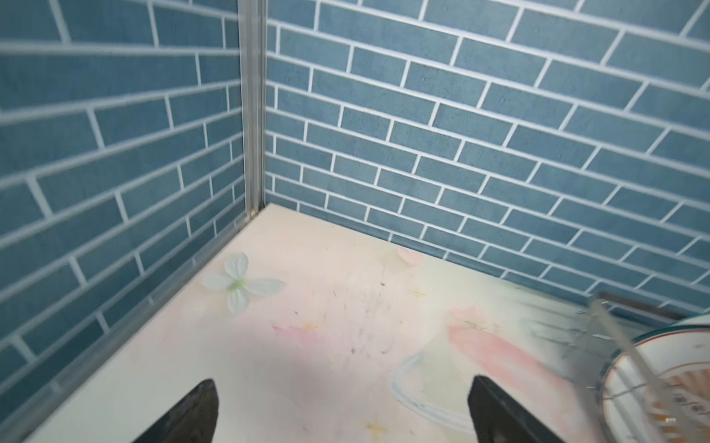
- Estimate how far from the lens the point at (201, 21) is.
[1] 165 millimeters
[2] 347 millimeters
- 2
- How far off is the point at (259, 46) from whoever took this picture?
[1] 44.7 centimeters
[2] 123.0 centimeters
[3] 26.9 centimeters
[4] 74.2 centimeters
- 1
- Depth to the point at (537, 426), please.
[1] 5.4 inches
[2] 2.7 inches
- 2
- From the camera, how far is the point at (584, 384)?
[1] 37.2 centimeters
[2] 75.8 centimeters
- 1
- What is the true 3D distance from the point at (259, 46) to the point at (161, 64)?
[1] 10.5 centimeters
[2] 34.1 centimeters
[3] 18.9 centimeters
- 3
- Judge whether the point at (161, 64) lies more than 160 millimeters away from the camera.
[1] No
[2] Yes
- 2
